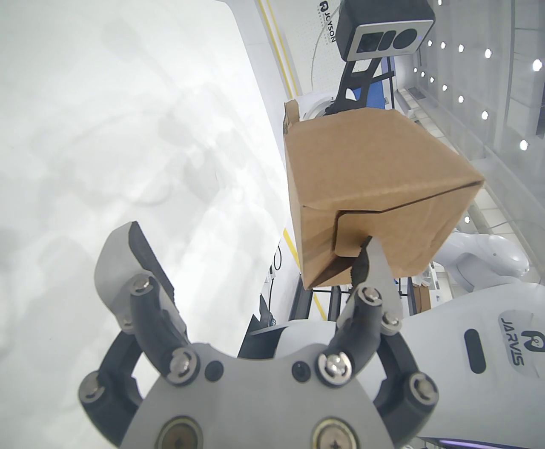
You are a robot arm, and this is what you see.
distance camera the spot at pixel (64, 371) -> 17.4 centimetres.
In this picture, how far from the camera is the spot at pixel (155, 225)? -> 27.6 centimetres.
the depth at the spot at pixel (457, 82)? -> 402.7 centimetres.
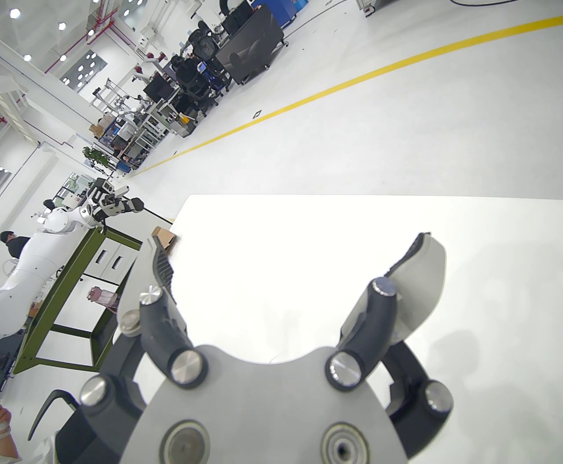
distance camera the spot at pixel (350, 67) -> 186.3 centimetres.
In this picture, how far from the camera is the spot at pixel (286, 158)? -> 172.8 centimetres.
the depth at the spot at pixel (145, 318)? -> 7.0 centimetres.
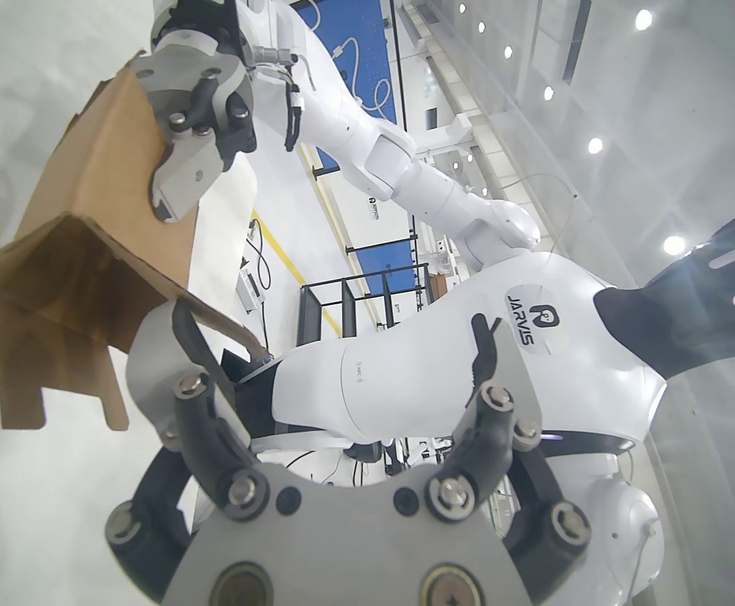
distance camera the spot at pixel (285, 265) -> 215.4 centimetres.
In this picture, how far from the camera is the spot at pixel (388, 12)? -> 206.6 centimetres.
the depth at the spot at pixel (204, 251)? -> 44.8 centimetres.
